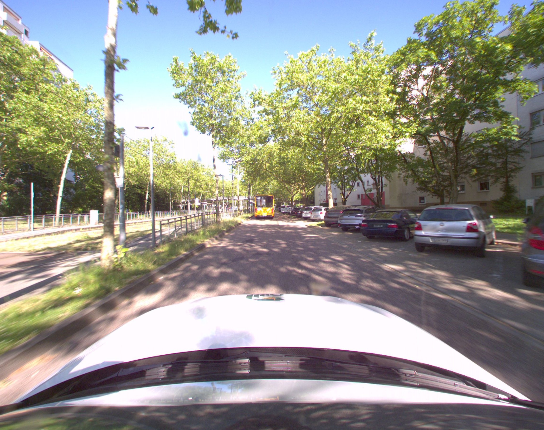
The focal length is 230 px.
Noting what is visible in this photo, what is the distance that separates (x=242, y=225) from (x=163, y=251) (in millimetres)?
12210

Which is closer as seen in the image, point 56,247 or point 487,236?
point 487,236

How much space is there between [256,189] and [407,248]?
58.8 metres

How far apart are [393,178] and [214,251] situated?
34466mm

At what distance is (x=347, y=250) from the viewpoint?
828cm

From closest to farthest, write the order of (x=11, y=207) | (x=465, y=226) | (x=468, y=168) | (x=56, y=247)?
(x=465, y=226) < (x=56, y=247) < (x=468, y=168) < (x=11, y=207)

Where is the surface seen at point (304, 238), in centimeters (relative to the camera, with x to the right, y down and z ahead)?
(152, 112, 1128)

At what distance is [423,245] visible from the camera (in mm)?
7833

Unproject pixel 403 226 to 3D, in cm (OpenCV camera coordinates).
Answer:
(532, 45, 966)

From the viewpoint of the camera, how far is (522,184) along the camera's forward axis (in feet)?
76.0

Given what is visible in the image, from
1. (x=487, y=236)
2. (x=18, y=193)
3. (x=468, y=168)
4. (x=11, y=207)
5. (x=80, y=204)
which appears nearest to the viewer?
(x=487, y=236)

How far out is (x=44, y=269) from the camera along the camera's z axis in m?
5.57

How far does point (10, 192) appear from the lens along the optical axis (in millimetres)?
35896

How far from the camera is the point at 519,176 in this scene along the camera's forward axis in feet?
76.7

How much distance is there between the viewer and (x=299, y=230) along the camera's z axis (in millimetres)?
14940

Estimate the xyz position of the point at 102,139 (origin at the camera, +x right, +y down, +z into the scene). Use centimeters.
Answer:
(-354, -156, 458)

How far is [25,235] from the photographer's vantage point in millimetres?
11675

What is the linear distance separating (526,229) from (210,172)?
51957 millimetres

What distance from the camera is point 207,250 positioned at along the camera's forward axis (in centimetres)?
810

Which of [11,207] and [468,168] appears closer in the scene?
[468,168]

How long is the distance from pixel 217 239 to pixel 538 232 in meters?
9.87

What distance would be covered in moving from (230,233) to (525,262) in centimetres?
1124

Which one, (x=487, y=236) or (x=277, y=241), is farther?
(x=277, y=241)
